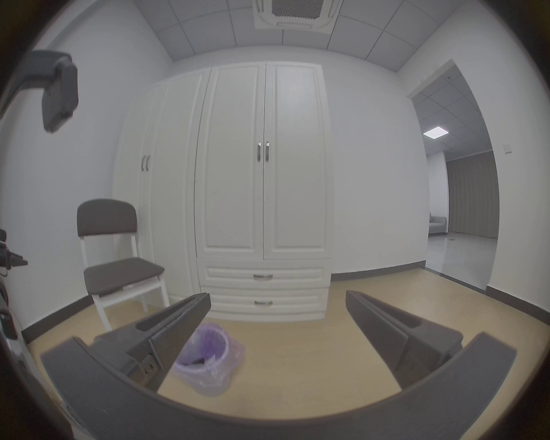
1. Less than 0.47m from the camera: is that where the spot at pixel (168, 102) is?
no
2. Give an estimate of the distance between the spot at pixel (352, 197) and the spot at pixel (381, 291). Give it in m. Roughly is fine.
Looks like 0.93m.
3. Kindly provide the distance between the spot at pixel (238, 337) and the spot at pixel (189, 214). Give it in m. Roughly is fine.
The distance is about 0.77m.
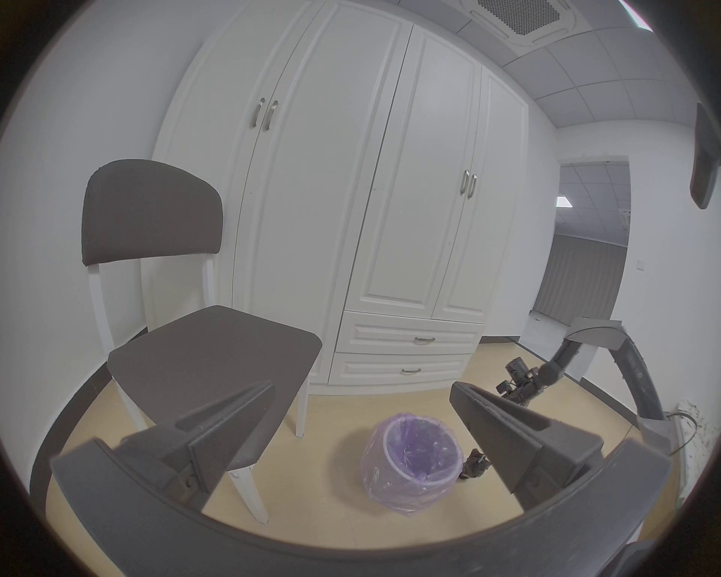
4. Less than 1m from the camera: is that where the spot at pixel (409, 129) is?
yes
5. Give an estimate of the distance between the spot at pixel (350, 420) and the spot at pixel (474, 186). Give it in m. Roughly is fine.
Looks like 1.11m.
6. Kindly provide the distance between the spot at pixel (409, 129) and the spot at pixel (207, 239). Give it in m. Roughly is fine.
The distance is about 0.75m.
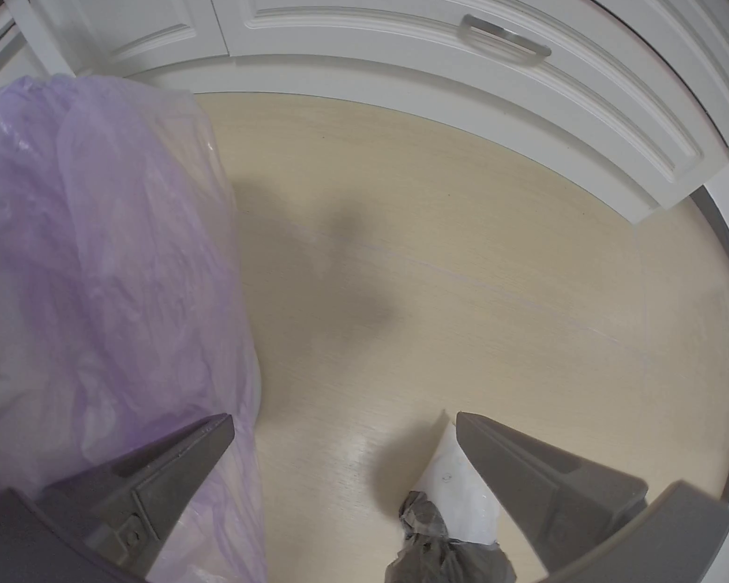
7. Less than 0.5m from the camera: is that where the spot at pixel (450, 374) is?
yes
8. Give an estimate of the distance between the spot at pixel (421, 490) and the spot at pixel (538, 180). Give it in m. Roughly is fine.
Looks like 0.44m.
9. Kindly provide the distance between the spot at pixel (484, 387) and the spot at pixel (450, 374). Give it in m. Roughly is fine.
The distance is about 0.04m.
